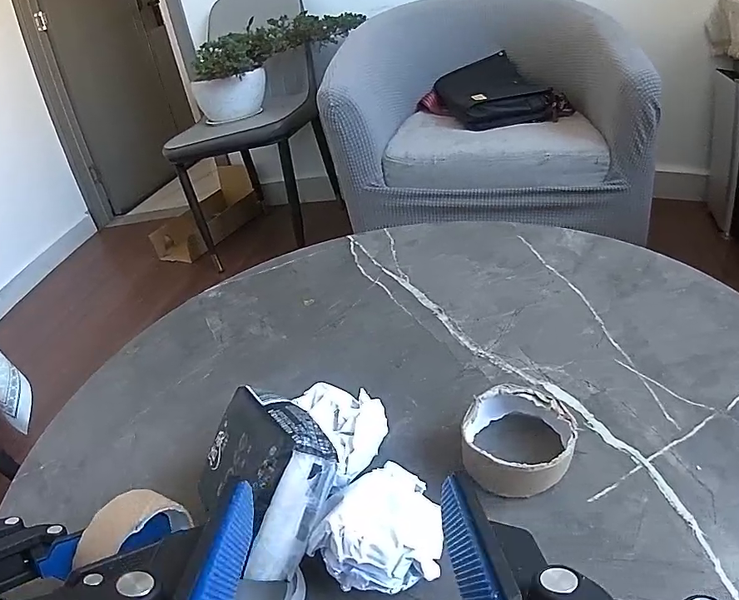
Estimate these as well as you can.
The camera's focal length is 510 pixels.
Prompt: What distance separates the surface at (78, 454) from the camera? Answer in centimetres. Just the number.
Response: 25.6

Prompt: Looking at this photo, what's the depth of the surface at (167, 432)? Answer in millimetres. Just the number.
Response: 261

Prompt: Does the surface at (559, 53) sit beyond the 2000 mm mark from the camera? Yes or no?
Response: No

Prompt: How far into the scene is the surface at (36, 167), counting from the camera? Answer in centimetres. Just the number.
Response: 188.9

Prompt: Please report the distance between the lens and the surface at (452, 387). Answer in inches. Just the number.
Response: 10.0

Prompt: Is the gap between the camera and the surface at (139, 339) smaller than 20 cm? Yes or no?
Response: No

